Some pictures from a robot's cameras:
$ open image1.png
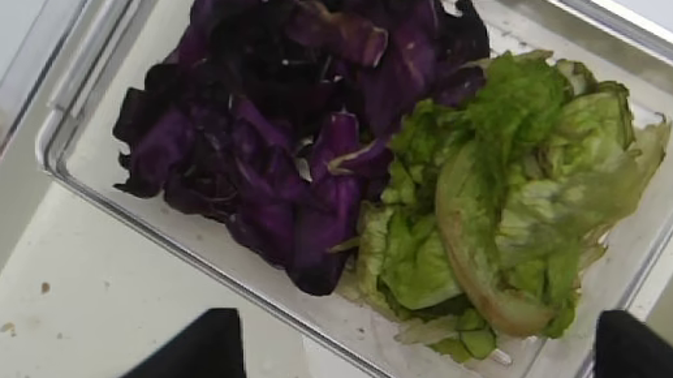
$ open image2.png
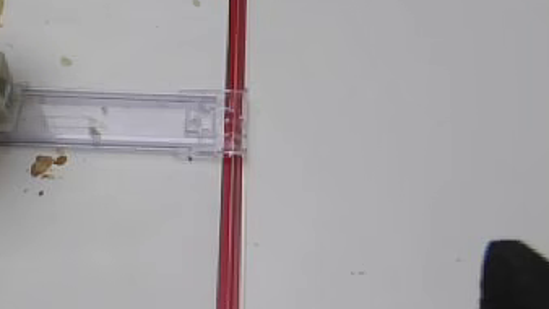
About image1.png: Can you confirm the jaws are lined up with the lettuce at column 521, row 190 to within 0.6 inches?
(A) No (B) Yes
A
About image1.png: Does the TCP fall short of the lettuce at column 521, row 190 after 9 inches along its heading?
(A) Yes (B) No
B
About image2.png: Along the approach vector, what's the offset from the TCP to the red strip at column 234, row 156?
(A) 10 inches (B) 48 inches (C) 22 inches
A
